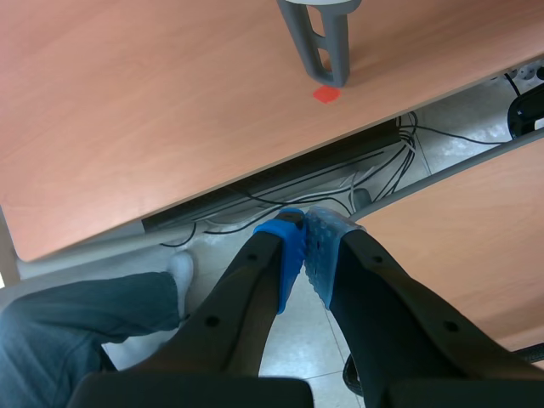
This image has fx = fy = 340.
Let me know the depth of point (483, 180). Measure in cm. Number only.

31.9

If you stretched a string from point (223, 255) straight to point (483, 180), how long would it be? Measure in cm. Number only.

94.5

Which would the camera see as farther away: point (223, 255) or point (359, 107)?

point (223, 255)

